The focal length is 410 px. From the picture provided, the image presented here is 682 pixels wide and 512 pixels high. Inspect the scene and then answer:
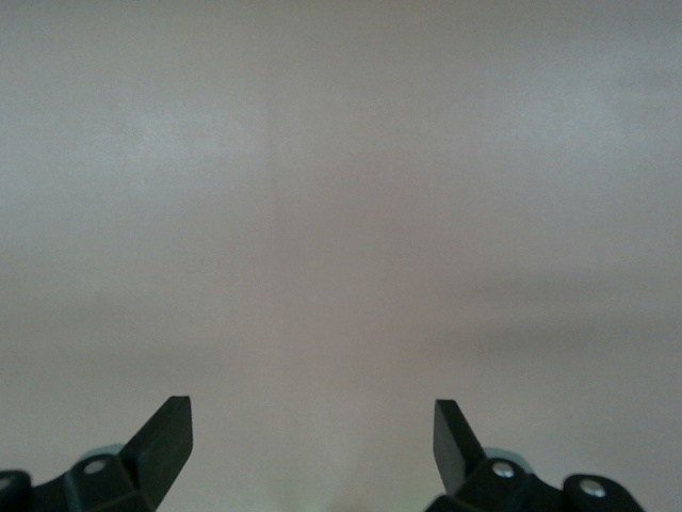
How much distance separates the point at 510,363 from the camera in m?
0.598

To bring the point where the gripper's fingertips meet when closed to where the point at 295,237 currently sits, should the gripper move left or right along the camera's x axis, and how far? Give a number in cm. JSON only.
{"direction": "left", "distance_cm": 5.7}

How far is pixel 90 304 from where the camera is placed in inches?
24.00

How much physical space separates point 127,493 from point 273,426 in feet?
1.877

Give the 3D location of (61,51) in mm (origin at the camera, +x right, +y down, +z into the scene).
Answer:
(-381, -278, 551)

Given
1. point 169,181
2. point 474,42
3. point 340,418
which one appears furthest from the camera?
point 340,418

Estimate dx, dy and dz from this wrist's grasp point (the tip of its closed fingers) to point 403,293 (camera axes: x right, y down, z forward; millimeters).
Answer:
(96, -8, 424)

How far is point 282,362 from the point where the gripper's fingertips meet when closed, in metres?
0.465

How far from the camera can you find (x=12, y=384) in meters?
0.636

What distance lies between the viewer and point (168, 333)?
61.2cm

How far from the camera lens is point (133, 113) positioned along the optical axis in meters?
0.561

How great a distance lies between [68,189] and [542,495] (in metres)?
0.671

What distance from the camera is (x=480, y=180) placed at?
1.828 feet

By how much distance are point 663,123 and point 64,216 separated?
0.831m

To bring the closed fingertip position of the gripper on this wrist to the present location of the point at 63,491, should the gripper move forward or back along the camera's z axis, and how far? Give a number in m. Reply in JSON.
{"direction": "back", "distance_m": 0.065}

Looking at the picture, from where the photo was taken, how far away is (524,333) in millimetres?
590

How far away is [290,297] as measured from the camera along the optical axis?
59.5cm

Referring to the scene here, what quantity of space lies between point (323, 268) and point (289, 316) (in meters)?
0.087

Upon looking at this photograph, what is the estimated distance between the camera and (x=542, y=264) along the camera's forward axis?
1.878 ft

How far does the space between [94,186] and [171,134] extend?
135 millimetres

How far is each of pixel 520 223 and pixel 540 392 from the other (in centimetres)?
25.2

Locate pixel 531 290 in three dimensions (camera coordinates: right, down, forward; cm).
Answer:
(26.4, 4.6, 57.9)

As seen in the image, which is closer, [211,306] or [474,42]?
[474,42]

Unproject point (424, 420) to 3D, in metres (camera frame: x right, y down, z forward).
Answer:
(0.122, 0.245, 0.619)

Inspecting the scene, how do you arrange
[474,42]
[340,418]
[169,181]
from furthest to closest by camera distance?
[340,418], [169,181], [474,42]
